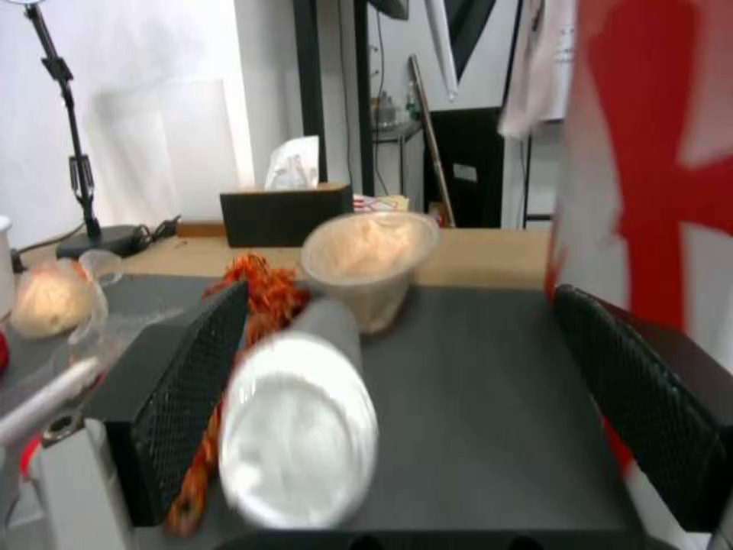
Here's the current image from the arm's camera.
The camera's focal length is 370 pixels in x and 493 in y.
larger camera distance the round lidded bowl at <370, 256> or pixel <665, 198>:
round lidded bowl at <370, 256>
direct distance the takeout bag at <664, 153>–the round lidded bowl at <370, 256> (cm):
34.0
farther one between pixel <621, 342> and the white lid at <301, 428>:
white lid at <301, 428>
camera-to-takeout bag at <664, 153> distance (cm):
17.6
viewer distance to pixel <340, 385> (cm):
19.7
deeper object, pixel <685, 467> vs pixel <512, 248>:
pixel <512, 248>
